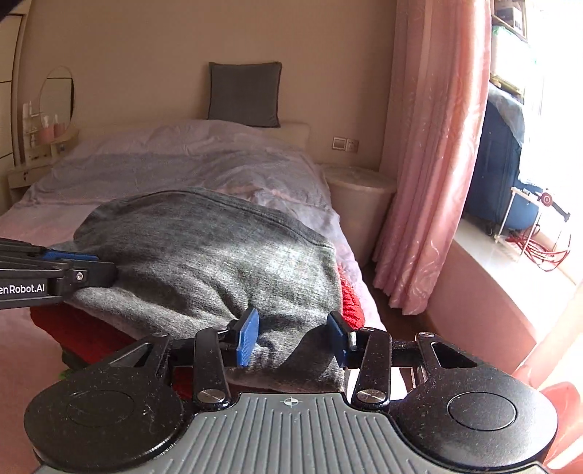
Prompt: Which of the two, point <262, 123> or point <368, 135>, is further from the camera?
Response: Point <368, 135>

Prompt: Camera distance of point <439, 194> (m)?
Response: About 1.09 m

Prompt: What's the distance to point <417, 227> from the camera position (m)?
Response: About 1.21 m

Prompt: Point <374, 343> is how far from the camera (m)?
Response: About 0.09 m

